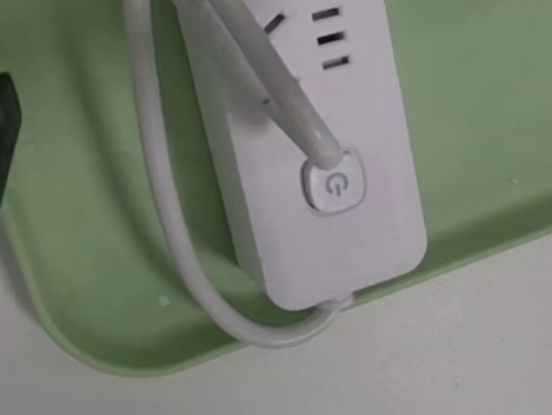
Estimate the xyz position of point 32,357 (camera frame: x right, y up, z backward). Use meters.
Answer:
(-0.073, -0.044, -0.228)

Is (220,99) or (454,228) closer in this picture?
(220,99)

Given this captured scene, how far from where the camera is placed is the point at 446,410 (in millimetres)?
277

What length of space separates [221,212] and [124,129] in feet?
0.129

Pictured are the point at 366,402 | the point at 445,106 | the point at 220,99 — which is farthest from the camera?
the point at 366,402

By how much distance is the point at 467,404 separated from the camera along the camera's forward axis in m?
0.279

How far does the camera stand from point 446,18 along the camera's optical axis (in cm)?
23.5

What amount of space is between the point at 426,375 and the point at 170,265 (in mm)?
101

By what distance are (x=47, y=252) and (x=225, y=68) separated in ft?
0.256

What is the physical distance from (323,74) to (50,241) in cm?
9.2

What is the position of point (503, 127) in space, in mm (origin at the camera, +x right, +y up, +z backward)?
(74, 27, -251)

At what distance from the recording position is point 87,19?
20.3cm

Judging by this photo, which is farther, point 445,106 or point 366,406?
point 366,406

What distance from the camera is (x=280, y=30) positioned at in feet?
0.618

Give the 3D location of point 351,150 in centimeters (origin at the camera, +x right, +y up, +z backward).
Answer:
(2.0, 1.6, -20.3)

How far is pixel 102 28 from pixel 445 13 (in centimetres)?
10.5

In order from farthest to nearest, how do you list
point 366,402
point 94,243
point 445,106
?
1. point 366,402
2. point 445,106
3. point 94,243

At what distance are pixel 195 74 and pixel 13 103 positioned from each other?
3.54 inches

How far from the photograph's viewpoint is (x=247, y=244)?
0.696ft

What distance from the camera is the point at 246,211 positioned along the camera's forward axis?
0.201m

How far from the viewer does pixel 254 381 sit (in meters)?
0.252

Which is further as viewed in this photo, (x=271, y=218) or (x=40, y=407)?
(x=40, y=407)

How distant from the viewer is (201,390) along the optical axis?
247 millimetres
